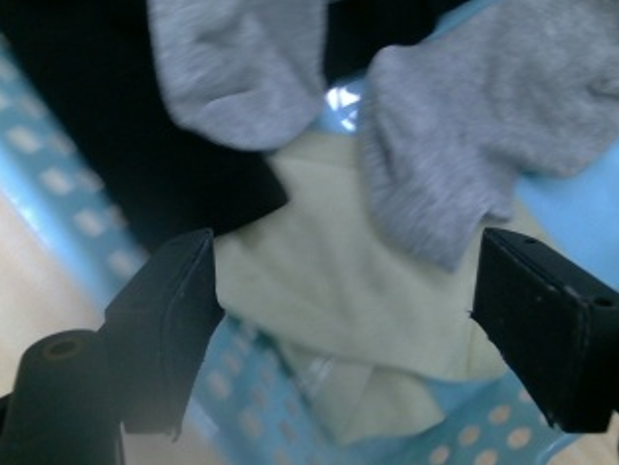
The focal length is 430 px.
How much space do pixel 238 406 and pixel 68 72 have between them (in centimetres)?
12.8

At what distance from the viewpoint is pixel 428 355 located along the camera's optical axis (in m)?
0.184

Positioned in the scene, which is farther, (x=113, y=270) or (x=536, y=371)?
(x=113, y=270)

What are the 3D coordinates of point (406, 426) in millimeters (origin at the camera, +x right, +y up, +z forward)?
(43, -85, 189)

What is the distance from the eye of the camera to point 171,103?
16.3cm

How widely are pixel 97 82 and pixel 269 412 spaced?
0.132m

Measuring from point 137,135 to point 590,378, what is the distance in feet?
0.489

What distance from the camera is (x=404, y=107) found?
173mm

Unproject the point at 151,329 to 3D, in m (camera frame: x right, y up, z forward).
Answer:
(-0.024, -0.015, 0.066)

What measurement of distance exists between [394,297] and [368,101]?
0.270 feet

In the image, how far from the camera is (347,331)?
18.3 cm

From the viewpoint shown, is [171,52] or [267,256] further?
[267,256]

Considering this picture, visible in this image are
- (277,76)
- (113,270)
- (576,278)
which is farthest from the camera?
(277,76)

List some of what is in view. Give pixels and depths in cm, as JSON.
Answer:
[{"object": "black cloth", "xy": [115, 123], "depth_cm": 15.2}, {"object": "pale yellow cloth", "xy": [335, 309], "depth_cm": 18.2}]

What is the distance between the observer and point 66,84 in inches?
5.84

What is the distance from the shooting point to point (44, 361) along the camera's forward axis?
0.062 metres

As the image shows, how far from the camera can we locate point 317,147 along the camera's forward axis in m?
0.178

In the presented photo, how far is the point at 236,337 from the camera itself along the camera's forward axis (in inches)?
6.17
